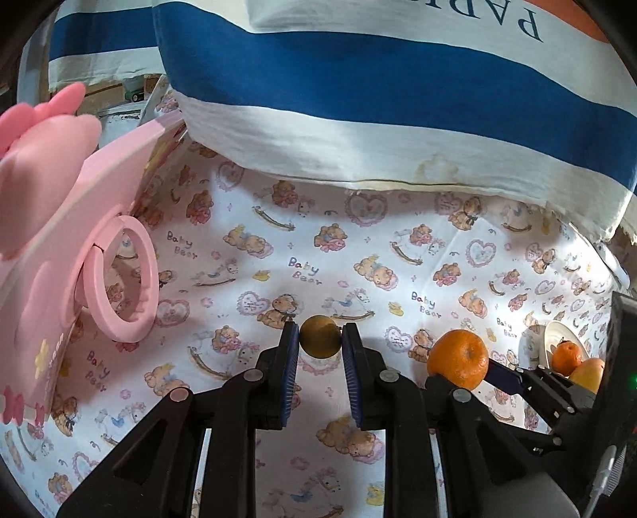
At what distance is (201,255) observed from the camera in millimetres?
231

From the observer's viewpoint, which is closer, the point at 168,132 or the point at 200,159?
the point at 168,132

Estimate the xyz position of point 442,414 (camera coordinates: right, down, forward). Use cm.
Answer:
(4.1, 4.8, 6.1)

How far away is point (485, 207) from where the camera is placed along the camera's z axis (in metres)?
0.18

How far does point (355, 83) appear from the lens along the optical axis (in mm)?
113

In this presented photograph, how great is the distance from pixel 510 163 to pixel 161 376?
290 mm

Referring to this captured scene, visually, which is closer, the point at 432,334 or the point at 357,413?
the point at 357,413

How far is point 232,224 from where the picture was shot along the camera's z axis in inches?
8.39

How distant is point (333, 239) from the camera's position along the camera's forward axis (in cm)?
22.4

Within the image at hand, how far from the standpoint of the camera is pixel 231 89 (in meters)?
0.09

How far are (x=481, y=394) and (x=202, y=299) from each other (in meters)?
0.27

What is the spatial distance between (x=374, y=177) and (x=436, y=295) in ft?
0.56

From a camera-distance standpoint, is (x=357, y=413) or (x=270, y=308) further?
(x=270, y=308)

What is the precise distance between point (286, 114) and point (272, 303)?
0.488 feet

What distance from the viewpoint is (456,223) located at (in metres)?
0.20

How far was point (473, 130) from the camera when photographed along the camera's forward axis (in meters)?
0.11

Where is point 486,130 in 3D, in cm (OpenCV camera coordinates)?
(10.7, -8.6, 11.0)

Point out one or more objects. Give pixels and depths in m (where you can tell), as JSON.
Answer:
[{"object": "ring handle", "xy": [119, 279]}, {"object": "bear-print table cover", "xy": [358, 258], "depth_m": 0.239}, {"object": "small brownish-yellow round fruit", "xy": [320, 336], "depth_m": 0.114}]
